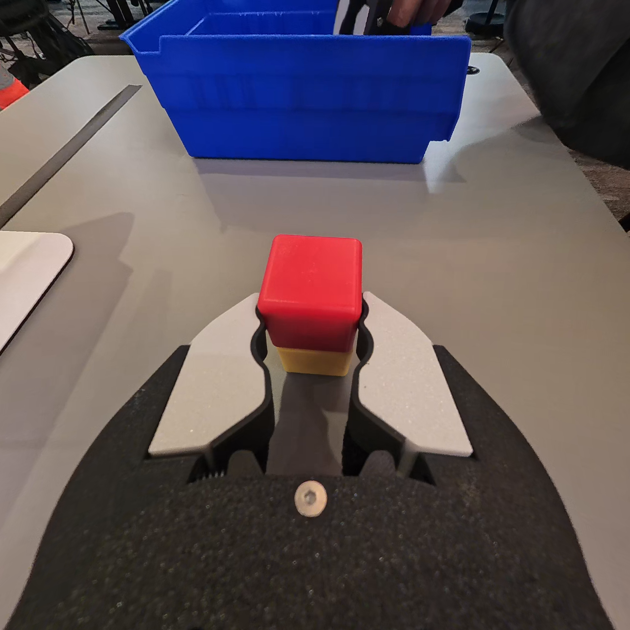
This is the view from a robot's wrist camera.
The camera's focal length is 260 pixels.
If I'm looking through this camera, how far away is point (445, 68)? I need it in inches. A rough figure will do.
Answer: about 8 in
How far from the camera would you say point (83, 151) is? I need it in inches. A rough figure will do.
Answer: about 13 in
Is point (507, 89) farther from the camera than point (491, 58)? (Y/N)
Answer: N
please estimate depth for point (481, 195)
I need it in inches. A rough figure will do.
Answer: about 10 in
